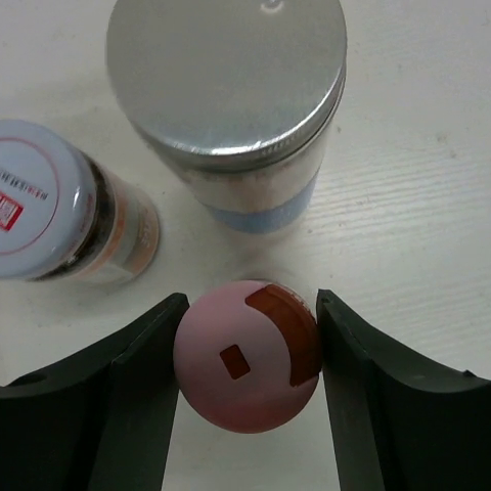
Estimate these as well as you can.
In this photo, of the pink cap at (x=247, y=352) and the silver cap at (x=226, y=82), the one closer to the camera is the silver cap.
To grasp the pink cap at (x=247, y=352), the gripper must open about 4 cm.
